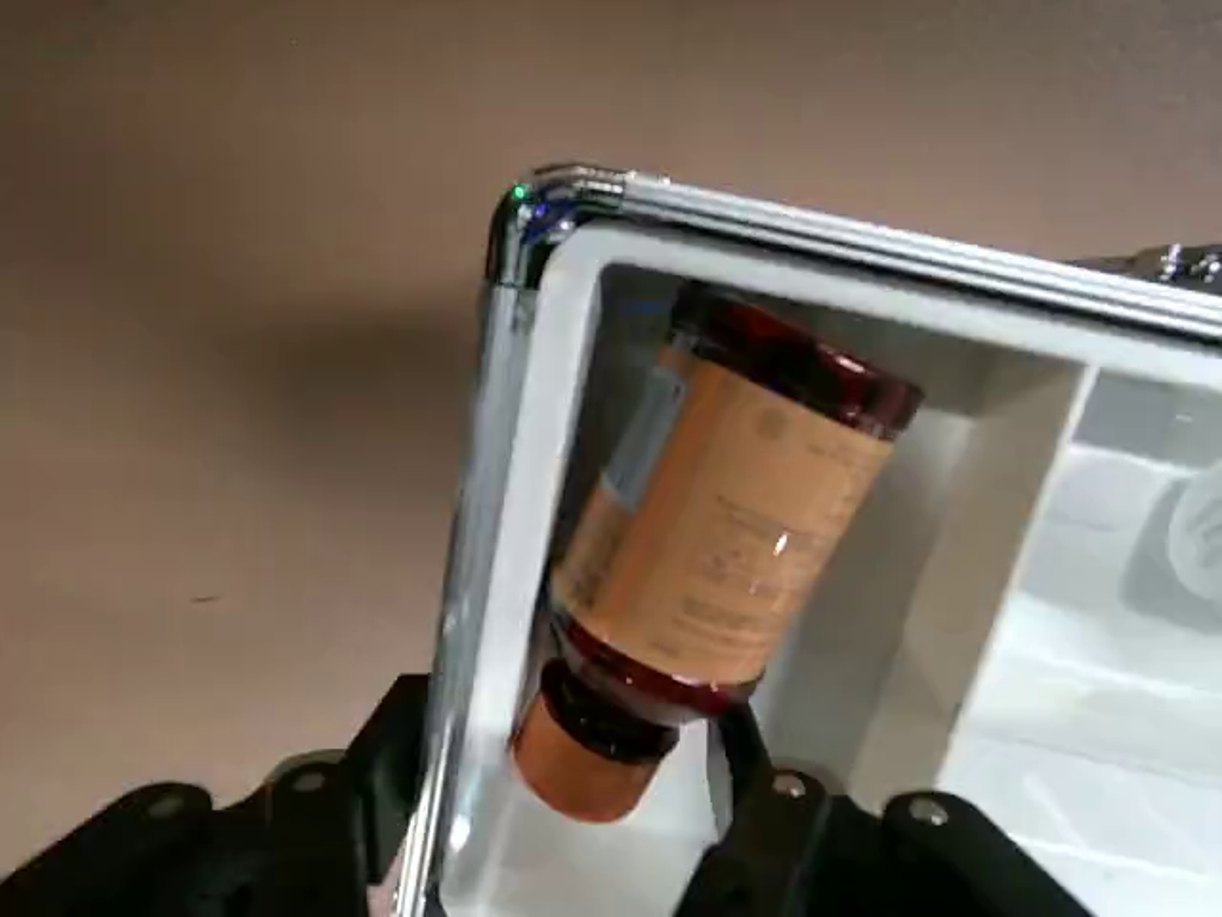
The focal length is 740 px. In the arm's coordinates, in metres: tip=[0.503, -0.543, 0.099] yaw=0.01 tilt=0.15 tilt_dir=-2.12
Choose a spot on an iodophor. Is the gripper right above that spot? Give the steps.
Iodophor: pixel (726, 514)
Spot straight below the gripper: (575, 709)
Gap right in the image ~ 0.029 m
Gap up in the image ~ 0.053 m
Image right, in the arm's axes = (cos(yaw), sin(yaw)) = (cos(0.01), sin(0.01)) = (1.000, 0.010)
Image up, in the arm's axes = (-sin(yaw), cos(yaw)) = (-0.010, 1.000)
Move = gap right * image right + gap up * image up = 0.029 * (1.000, 0.010) + 0.053 * (-0.010, 1.000) = (0.028, 0.053) m
Target = tip + move = (0.503, -0.543) + (0.028, 0.053) = (0.531, -0.490) m
Distance to move = sqrt(0.028**2 + 0.053**2) = 0.060 m
Lined up (within 0.02 m)? 0.060 >= 0.02, so no
